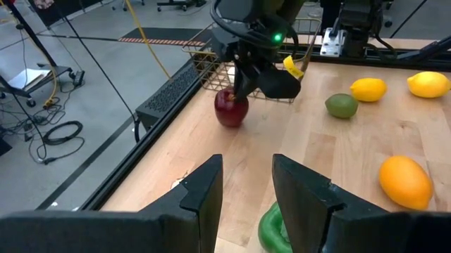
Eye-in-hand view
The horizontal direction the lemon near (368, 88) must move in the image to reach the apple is left.
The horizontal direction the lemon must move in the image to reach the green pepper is left.
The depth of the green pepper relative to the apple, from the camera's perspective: closer.
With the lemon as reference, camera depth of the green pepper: closer.
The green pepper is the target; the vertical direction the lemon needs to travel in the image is down.
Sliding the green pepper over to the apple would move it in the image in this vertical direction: up.
